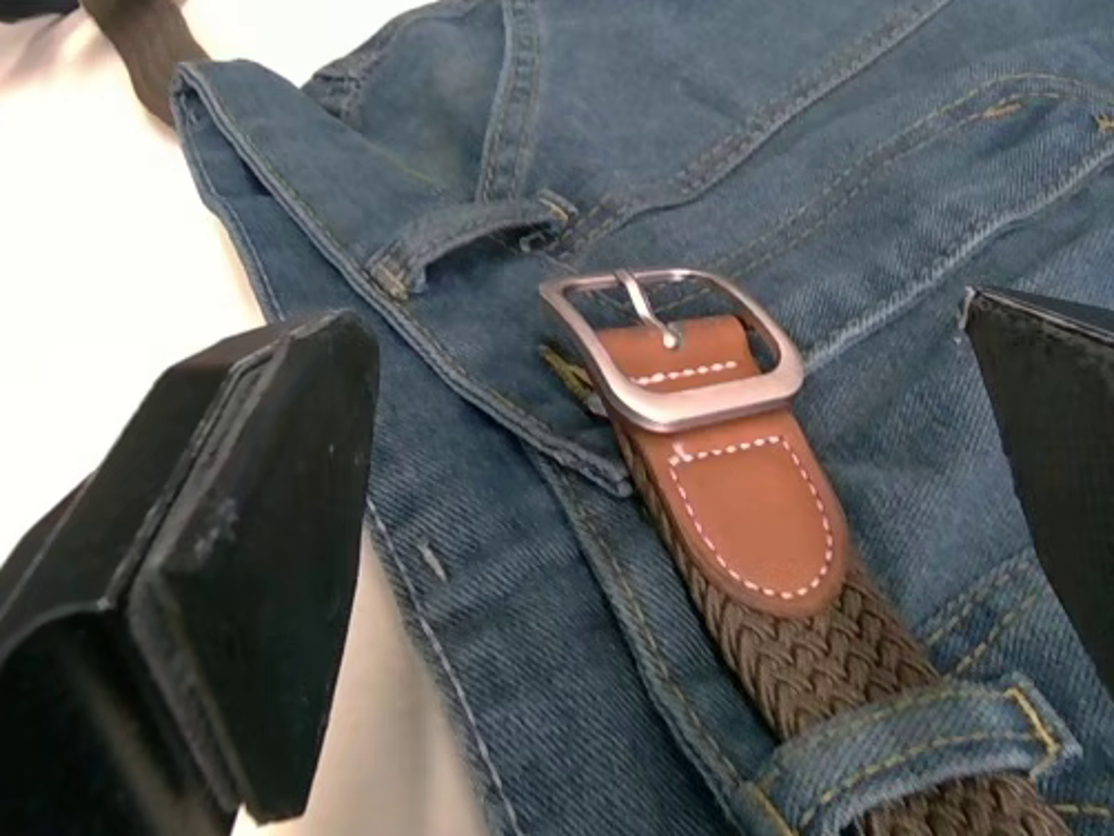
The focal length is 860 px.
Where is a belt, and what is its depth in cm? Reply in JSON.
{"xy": [740, 500], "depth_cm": 14.0}
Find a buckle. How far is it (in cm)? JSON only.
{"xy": [662, 411], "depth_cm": 14.6}
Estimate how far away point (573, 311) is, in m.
0.166
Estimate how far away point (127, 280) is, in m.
0.269
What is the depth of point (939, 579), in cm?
14.5
